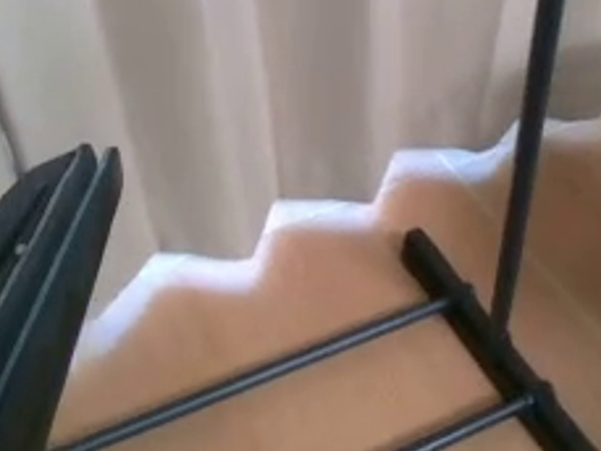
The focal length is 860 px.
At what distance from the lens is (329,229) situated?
1.20m

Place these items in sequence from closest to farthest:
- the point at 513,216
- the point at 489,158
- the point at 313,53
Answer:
the point at 513,216
the point at 313,53
the point at 489,158

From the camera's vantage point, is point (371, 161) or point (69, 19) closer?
point (69, 19)

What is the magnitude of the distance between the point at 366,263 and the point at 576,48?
440 millimetres

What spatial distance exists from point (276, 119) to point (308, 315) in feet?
0.83

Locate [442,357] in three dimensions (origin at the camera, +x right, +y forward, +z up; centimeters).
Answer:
(17.1, 102.6, -15.8)

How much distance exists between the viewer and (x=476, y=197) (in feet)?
4.04

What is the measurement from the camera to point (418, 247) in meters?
1.12

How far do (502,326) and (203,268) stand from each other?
40.7 centimetres

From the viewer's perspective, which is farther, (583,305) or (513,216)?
(583,305)

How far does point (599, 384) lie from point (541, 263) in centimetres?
19.8

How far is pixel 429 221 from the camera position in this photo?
120.2cm

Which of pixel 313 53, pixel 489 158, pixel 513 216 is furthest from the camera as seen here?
pixel 489 158

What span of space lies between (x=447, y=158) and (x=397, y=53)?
0.23 metres

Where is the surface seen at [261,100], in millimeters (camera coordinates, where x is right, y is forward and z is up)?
(-46, 1059, 154)

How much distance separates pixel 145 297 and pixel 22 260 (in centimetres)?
96.5

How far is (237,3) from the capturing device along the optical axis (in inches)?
37.17

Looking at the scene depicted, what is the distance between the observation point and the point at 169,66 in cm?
92.5

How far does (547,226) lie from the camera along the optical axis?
3.869ft

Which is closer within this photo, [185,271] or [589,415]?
[589,415]

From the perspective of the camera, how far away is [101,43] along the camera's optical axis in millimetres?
904

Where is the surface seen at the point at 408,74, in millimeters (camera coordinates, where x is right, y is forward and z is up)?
(147, 1154, 205)

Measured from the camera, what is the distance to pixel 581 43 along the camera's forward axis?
120.6 cm
